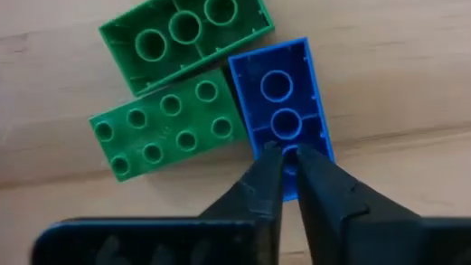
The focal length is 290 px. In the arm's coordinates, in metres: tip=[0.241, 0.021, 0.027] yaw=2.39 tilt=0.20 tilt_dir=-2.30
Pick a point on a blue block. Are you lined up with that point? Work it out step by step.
Blue block: pixel (289, 143)
Spot straight below the gripper: (285, 136)
Offset right in the image ≈ 0.000 m
Offset up in the image ≈ 0.004 m
Image right, in the arm's axes = (cos(yaw), sin(yaw)) = (cos(2.39), sin(2.39)) = (-0.731, 0.683)
Image up, in the arm's axes = (-sin(yaw), cos(yaw)) = (-0.683, -0.731)
Move = offset right · image right + offset up · image up = 0.000 · (-0.731, 0.683) + 0.004 · (-0.683, -0.731) = (-0.003, -0.003) m
Target = tip + move = (0.241, 0.021) + (-0.003, -0.003) = (0.238, 0.018) m
Length of the move = √((-0.003)² + (-0.003)²) = 0.004 m
Lined up (within 0.02 m)? 0.004 < 0.02, so yes
